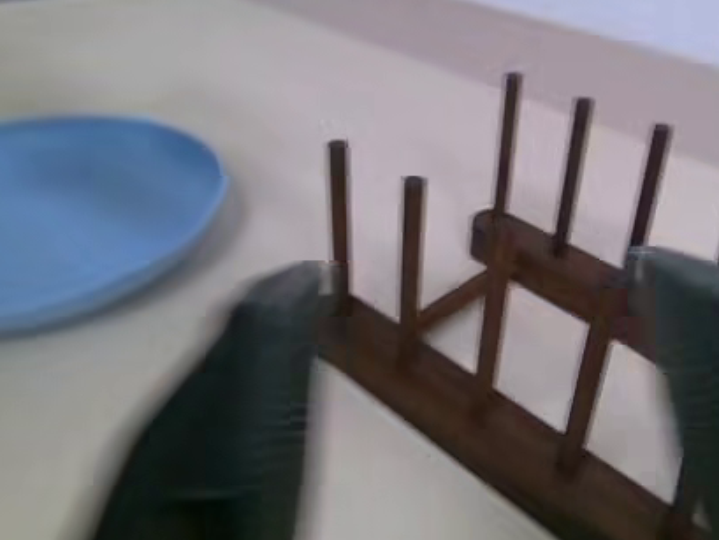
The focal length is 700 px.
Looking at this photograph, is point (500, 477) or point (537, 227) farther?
point (537, 227)

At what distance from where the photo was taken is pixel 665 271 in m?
0.092

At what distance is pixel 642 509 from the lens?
0.649 ft

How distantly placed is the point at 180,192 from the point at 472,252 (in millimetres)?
152

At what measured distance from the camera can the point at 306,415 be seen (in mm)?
85

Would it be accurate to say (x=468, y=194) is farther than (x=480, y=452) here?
Yes

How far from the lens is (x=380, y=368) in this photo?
25.3 centimetres

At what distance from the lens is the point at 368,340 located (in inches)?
10.44

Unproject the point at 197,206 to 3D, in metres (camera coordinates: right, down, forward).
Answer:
(-0.079, -0.031, 0.346)

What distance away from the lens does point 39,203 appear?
362 millimetres

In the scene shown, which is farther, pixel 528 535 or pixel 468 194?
pixel 468 194

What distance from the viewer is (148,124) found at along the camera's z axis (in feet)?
1.344

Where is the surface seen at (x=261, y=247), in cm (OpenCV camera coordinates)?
(-4.6, -1.1, 33.4)

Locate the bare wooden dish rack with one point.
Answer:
[572, 336]

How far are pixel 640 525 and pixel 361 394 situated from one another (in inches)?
4.07

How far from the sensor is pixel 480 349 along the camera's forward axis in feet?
0.721

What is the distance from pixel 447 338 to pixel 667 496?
0.100m

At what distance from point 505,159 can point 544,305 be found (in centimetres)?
6.9

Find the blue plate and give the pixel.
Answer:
[27,217]
